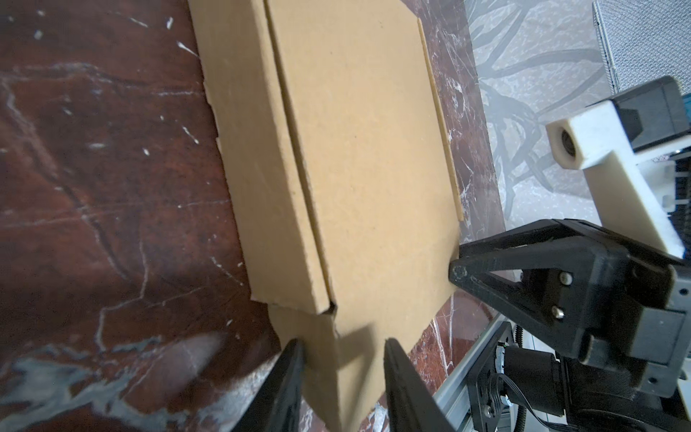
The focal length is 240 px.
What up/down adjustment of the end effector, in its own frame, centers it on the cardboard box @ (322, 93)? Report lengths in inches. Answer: up by 3.3
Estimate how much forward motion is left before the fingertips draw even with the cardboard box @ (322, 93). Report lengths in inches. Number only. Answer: 1.5
